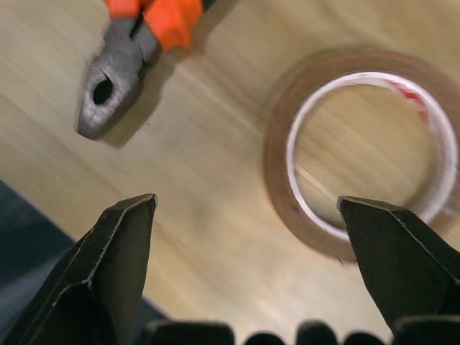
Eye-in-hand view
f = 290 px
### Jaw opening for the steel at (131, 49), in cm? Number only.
3.0

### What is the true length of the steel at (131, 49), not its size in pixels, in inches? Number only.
2.7

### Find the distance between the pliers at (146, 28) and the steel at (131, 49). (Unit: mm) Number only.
13

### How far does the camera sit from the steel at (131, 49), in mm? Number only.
148

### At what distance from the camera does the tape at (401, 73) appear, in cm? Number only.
16.7

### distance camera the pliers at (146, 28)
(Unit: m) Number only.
0.146

